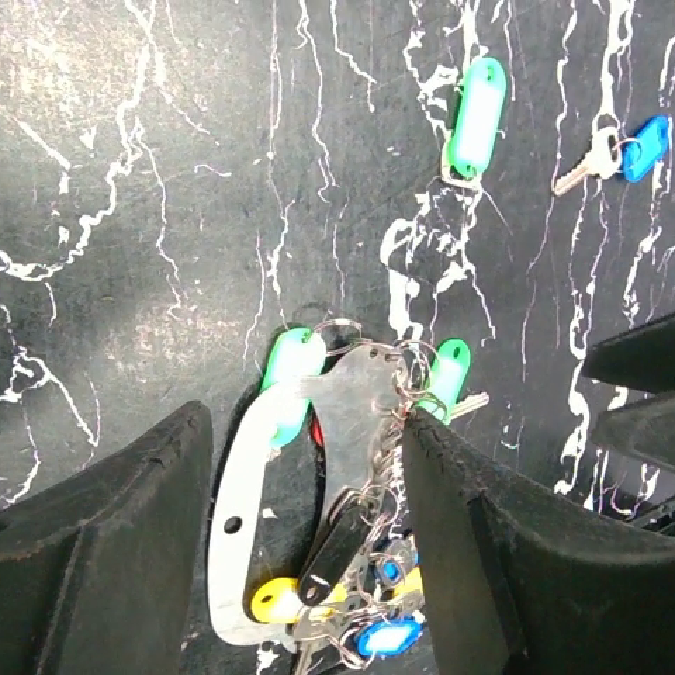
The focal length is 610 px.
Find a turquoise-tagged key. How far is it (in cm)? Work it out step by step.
Location: (484, 83)
Edges: (463, 176), (492, 57)
Apparent span = √((492 − 463)² + (176 − 57)²) = 122 px
True span ≈ 5.1 cm
Depth = focal length × true span / apparent span = 610 × 5.1 / 122 = 25.5 cm
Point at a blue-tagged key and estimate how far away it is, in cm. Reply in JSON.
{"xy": [646, 151], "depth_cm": 32.5}
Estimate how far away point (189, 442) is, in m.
0.12
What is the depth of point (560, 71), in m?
0.28
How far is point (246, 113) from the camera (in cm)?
20.3
